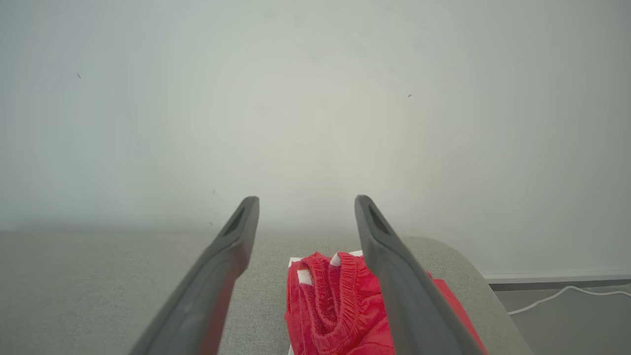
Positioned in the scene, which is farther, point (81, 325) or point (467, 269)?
point (467, 269)

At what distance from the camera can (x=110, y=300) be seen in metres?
0.247

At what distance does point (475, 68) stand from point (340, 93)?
20.7cm

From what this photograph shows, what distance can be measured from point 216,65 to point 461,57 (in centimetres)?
36.8

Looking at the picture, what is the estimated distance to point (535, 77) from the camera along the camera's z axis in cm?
36.9

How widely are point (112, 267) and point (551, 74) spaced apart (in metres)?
0.684

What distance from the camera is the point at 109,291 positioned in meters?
0.255

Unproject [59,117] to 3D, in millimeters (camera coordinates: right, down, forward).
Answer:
(-462, -144, 411)

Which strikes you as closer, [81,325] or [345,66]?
[81,325]

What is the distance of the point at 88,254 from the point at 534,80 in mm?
690

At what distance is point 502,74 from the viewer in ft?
1.197

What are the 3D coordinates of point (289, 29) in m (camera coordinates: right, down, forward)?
(-0.040, -0.237, 0.340)

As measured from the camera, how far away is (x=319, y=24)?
33.6 cm

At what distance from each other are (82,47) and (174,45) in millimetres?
147

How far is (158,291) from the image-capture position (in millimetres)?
258

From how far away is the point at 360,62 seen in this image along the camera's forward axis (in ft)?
1.184

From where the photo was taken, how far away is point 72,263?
0.283 metres

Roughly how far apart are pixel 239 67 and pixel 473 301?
444mm

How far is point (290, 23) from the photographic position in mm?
335

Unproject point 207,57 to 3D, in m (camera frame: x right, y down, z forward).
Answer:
(-0.164, -0.210, 0.359)

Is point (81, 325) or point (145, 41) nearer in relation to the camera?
point (81, 325)
